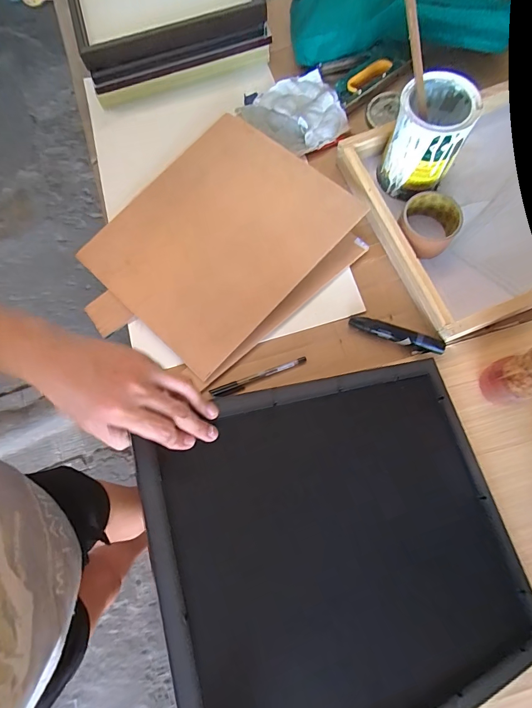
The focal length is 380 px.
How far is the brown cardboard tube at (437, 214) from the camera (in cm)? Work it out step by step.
Opposite edges: (431, 191), (430, 258)
True span ~ 10.0 cm
Span in pixels = sqrt((431 - 430)**2 + (258 - 191)**2) = 67 px
Depth = focal length * true span / span in pixels = 380 * 10.0 / 67 = 56.7 cm
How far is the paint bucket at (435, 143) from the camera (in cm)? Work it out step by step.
Opposite edges: (457, 73), (389, 196)
True span ~ 20.8 cm
Span in pixels = sqrt((457 - 389)**2 + (196 - 73)**2) = 141 px
Depth = focal length * true span / span in pixels = 380 * 20.8 / 141 = 56.1 cm
